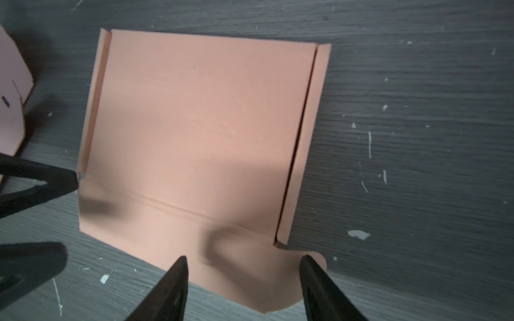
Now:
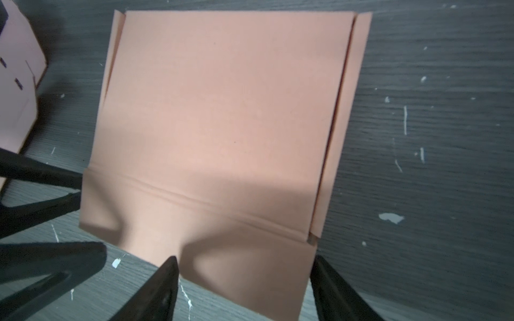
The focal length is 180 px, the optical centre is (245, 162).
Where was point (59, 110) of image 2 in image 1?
[46, 128]
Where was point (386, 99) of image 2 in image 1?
[353, 125]
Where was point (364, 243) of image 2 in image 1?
[335, 258]
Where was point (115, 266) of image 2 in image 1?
[103, 281]
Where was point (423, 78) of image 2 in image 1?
[385, 106]
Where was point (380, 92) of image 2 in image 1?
[348, 118]
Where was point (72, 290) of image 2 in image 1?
[61, 306]
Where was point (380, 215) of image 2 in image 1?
[349, 232]
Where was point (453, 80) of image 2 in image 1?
[410, 109]
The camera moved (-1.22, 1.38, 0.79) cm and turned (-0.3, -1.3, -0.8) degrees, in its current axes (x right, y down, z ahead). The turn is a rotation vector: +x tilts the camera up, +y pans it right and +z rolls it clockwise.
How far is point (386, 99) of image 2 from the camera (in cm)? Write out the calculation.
Match in image 1: (353, 125)
Lens distortion: small
Without the rotation = (353, 125) rotated by (0.3, 1.3, 0.8) degrees = (359, 125)
Disparity in x = 359 − 386 = -27 px
Pixels from centre = 359 − 245 = 114 px
Depth = (focal length × move right − pixels from centre × move ahead) ÷ disparity = (180 × (-1.22) − 114 × 0.79) ÷ (-27) = (-219.6 − 90.06) ÷ (-27) = -309.66 ÷ (-27) = 11.5 cm
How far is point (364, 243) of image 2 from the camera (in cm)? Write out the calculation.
Match in image 1: (335, 258)
Lens distortion: small, but non-square pixels can throw off triangulation
Depth by eye ≈ 11.5 cm
